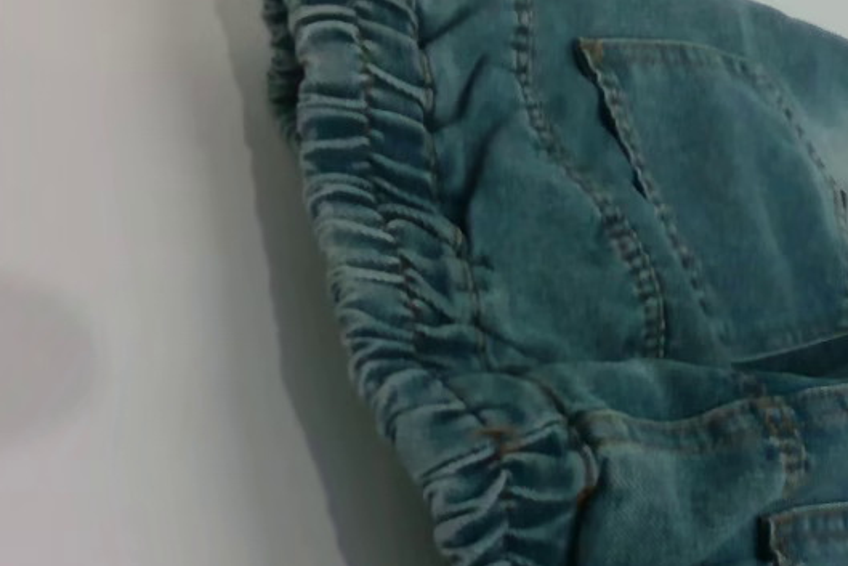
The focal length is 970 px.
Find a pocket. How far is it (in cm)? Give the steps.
Position in the image: (736, 180)
Edge pixels: (661, 40), (821, 340)
Size in pixels = √((821 - 661)² + (340 - 40)²) = 340 px
Real size ≈ 11.8 cm
Distance = focal length × real size / size in pixels = 970 × 11.8 / 340 = 33.7 cm
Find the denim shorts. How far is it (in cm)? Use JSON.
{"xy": [669, 250], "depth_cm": 28.4}
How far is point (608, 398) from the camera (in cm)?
22.8
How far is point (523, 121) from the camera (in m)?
0.281
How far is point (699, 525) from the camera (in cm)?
22.4
